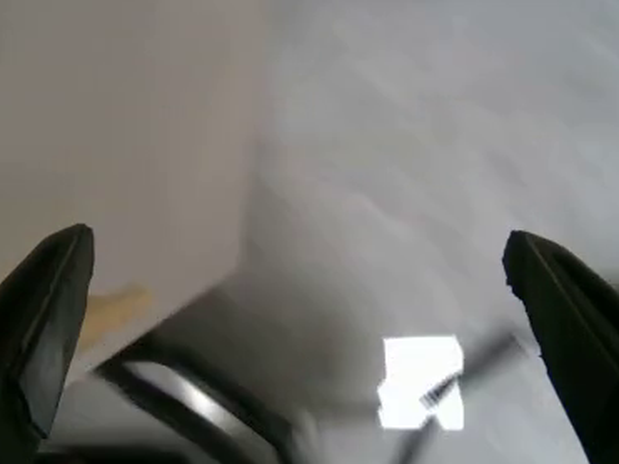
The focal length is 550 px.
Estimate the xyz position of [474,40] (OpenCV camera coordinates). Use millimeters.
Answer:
(213, -248, 742)

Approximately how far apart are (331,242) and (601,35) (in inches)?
17.01

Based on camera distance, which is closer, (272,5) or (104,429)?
(104,429)

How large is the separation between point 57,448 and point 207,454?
6.25 inches

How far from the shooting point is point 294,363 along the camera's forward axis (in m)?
0.761

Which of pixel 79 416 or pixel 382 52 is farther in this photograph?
pixel 382 52

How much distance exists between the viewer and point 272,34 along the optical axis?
75.0 cm

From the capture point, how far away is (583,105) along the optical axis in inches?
28.88

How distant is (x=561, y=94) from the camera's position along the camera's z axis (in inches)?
28.95

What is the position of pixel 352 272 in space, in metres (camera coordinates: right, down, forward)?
(0.058, 0.056, 0.749)

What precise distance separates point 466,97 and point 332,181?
0.666 feet

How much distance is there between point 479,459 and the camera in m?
0.758

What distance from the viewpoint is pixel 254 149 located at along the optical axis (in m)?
0.754

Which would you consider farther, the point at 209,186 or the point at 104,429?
the point at 209,186

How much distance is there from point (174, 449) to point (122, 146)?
1.423 feet

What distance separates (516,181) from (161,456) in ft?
1.799

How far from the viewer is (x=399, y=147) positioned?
2.440 ft

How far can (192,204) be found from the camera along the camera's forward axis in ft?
2.493

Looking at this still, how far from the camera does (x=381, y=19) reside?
2.446 feet

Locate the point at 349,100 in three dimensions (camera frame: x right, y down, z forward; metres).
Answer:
(0.052, -0.175, 0.747)

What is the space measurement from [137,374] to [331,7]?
53.2cm
